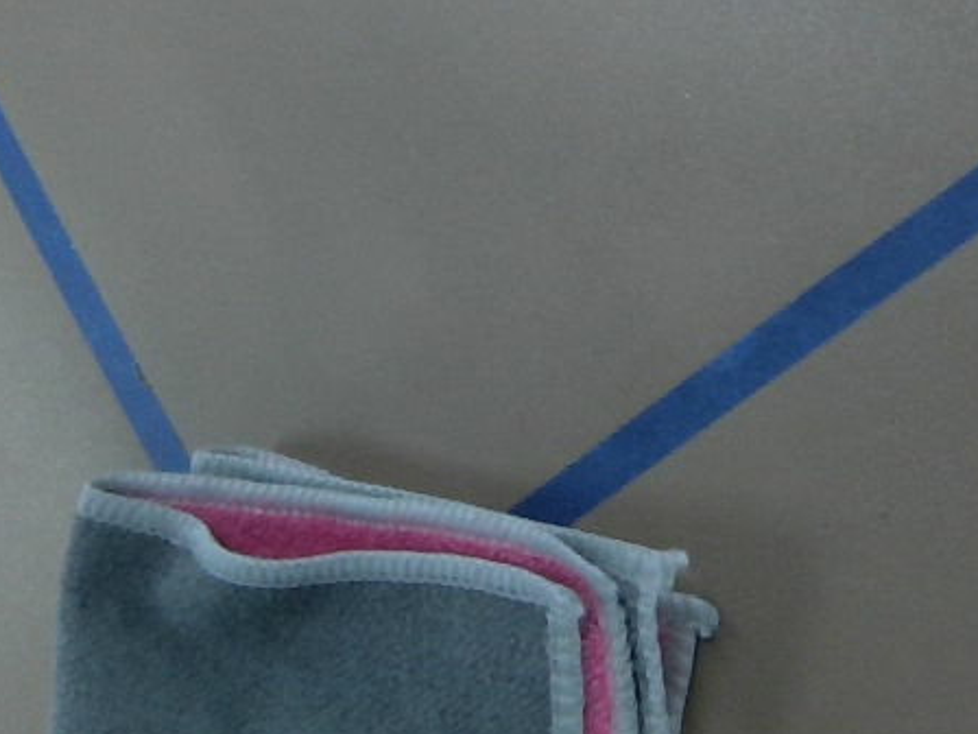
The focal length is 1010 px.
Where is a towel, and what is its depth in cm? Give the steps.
Pixel: (278, 619)
Endpoints: (62, 614), (714, 614)
Size in pixels = 714 - 62 = 652 px
Physical size ~ 13.2 cm
Depth = focal length * physical size / size in pixels = 1010 * 13.2 / 652 = 20.4 cm
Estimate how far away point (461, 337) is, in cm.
21.9
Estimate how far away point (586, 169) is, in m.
0.212
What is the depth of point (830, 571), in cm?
18.9
